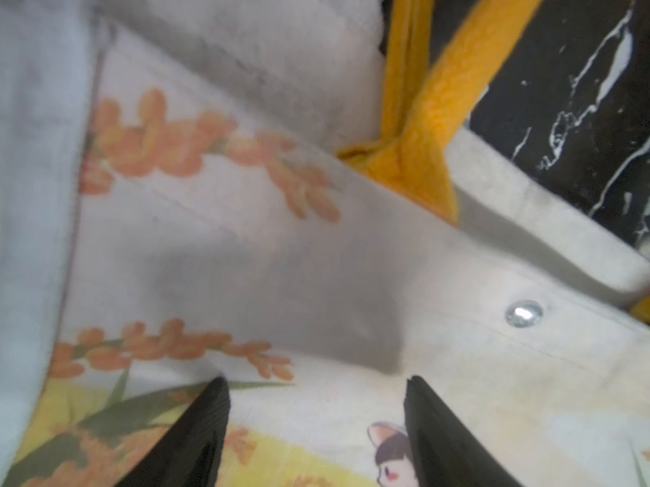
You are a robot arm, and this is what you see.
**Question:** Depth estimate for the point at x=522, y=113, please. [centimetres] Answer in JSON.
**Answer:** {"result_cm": 11.0}

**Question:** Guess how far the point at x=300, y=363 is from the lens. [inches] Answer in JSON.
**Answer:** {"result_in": 3.2}

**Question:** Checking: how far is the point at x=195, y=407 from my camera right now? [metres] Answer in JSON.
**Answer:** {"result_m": 0.075}

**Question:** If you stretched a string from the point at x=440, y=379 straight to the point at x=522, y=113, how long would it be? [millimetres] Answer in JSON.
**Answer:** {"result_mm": 102}

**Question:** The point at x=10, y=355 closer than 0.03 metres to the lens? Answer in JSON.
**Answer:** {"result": false}

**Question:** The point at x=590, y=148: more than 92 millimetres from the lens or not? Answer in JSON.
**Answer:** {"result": true}

